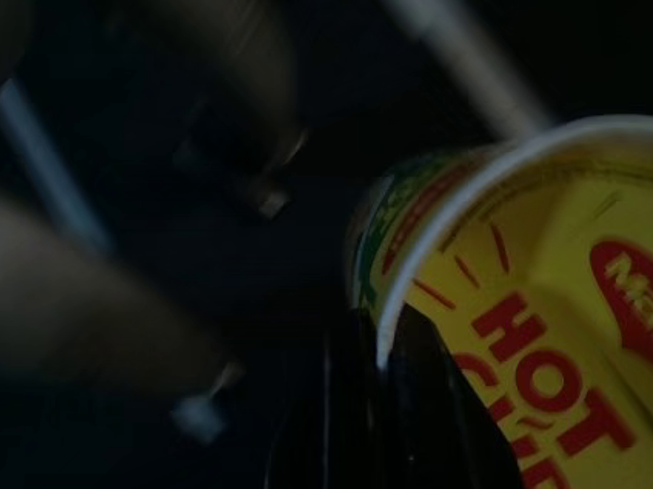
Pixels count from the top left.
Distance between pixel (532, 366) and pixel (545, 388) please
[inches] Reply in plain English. Roughly 0.2 in in a straight line.
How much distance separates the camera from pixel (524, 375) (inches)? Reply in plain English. I'd estimate 5.8 in.
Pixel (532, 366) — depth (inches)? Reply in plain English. That's 5.8 in.
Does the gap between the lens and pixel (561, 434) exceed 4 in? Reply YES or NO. YES.
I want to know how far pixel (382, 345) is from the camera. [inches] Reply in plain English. 3.5 in from the camera.
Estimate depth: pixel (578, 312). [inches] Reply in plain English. 5.8 in, roughly.
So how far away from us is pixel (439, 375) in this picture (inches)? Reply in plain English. 3.3 in.
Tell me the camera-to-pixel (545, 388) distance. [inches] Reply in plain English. 5.7 in, roughly.
